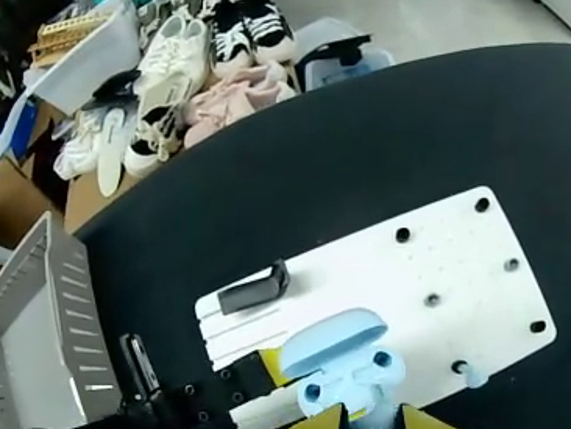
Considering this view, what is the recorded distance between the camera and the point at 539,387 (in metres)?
0.193

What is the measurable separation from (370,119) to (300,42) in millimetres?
1359

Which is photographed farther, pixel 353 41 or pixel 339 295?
pixel 353 41

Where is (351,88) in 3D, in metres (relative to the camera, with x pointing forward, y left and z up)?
(0.361, -0.068, 0.150)

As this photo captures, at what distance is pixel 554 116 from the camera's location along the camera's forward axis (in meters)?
0.287

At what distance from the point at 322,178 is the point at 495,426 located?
28.4 centimetres

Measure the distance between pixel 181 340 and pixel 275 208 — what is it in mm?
159

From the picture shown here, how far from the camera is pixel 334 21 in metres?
1.522

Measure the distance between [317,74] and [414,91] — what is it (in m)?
0.854

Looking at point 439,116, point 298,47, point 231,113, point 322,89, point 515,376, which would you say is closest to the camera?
point 515,376

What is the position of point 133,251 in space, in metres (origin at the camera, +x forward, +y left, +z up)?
(0.357, 0.180, -0.034)

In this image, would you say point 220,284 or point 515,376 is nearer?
point 515,376

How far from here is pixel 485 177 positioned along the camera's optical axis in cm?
27.9

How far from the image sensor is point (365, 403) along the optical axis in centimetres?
10.6

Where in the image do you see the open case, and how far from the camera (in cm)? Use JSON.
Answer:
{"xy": [337, 358], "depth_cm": 12.4}

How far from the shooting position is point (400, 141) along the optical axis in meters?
0.317

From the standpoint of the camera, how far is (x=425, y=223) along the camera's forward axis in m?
0.269

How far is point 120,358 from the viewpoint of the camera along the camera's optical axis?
0.314 meters
